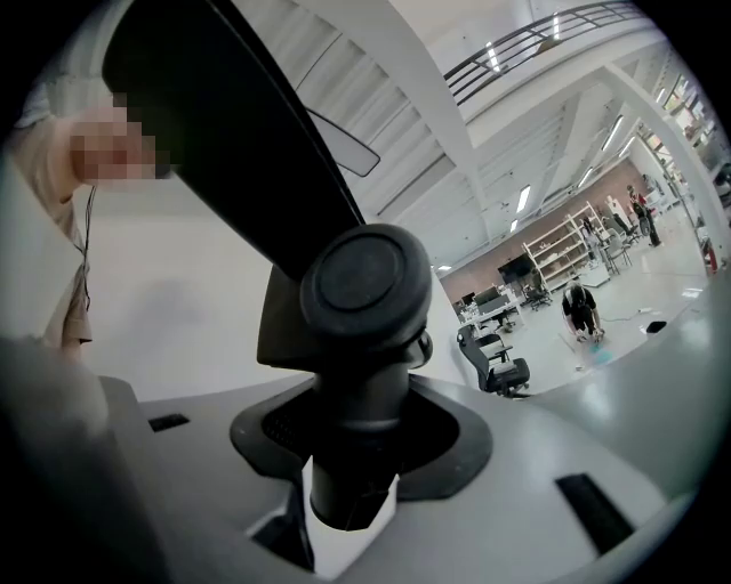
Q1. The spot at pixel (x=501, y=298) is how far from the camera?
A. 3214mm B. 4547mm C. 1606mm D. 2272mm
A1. A.

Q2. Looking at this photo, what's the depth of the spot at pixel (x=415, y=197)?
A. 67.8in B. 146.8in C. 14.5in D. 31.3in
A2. A.

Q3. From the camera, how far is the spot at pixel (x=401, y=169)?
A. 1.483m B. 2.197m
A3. A.

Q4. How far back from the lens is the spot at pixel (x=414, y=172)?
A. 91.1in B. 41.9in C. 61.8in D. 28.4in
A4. C.

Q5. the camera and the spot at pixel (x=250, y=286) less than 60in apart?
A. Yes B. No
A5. A.

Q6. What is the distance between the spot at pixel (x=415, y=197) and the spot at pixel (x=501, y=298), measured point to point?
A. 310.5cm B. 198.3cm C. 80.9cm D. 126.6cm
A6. A.

